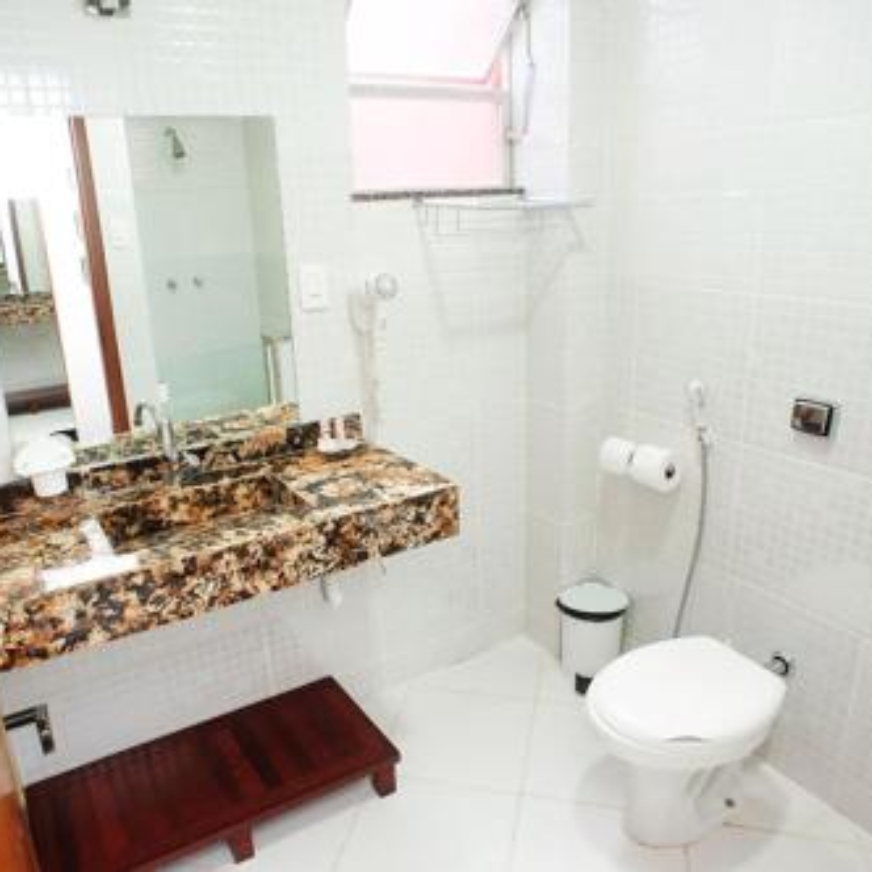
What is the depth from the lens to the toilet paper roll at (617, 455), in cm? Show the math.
Edge pixels: (622, 437), (611, 473)
Physical span parallel to the image plane ≈ 11.4 cm
Apparent span = √((622 − 611)² + (473 − 437)²) = 38 px
Focal length ≈ 720 px
Distance from the camera = focal length × physical span / apparent span = 720 × 11.4 / 38 = 216.0 cm
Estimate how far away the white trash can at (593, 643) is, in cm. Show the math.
Edge pixels: (576, 582), (583, 693)
Physical span parallel to the image plane ≈ 36.2 cm
Apparent span = √((583 − 576)² + (693 − 582)²) = 111 px
Distance from the camera = focal length × physical span / apparent span = 720 × 36.2 / 111 = 234.8 cm
